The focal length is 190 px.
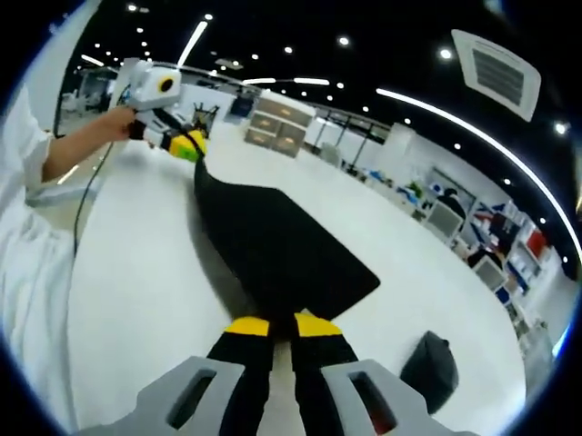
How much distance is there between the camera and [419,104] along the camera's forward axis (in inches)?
94.96

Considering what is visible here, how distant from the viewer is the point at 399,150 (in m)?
4.38

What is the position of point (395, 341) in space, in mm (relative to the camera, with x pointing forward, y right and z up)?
(143, 107, -115)

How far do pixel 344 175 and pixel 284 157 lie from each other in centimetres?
43.9

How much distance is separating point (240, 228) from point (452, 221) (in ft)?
7.71

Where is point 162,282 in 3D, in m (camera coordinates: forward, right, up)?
(0.114, -0.090, -0.042)

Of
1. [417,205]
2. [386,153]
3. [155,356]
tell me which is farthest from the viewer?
[386,153]

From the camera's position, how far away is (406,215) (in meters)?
0.83

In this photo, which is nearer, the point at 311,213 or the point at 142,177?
the point at 142,177

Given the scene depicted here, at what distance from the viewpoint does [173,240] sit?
154mm

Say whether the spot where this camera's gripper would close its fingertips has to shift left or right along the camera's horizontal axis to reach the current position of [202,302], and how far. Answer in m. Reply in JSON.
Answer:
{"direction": "left", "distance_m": 0.070}

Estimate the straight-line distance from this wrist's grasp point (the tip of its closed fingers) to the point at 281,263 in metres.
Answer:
0.06

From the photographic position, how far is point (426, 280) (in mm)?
287

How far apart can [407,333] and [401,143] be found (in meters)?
5.66

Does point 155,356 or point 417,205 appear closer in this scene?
point 155,356

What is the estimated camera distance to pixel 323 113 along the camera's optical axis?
19.062 feet

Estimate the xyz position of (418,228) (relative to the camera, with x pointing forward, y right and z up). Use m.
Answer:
(0.698, 0.574, -0.015)

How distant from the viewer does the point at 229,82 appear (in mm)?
5154

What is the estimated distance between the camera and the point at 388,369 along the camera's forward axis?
0.367ft

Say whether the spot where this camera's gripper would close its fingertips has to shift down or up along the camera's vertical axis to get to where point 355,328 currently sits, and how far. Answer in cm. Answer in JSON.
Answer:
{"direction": "down", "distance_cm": 3.7}

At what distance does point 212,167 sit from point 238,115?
22.896 feet

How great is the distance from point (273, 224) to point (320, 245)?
0.220 ft

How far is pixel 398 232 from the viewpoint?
48.5cm

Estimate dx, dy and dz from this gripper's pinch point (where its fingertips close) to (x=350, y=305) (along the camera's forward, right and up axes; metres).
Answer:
(0.041, 0.051, -0.023)

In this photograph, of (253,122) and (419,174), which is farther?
(419,174)

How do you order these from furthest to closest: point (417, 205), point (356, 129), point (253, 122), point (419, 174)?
1. point (356, 129)
2. point (419, 174)
3. point (417, 205)
4. point (253, 122)

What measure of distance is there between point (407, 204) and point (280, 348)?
2777 millimetres
